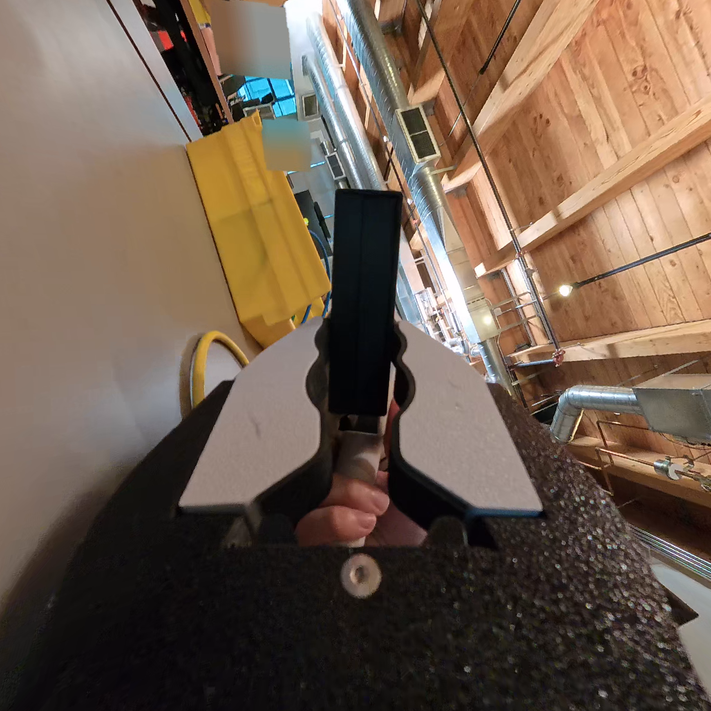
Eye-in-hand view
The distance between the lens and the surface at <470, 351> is 443 cm.
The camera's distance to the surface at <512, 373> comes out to 438 cm.
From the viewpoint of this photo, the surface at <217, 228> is 38 cm away.
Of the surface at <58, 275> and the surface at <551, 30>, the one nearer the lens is the surface at <58, 275>.
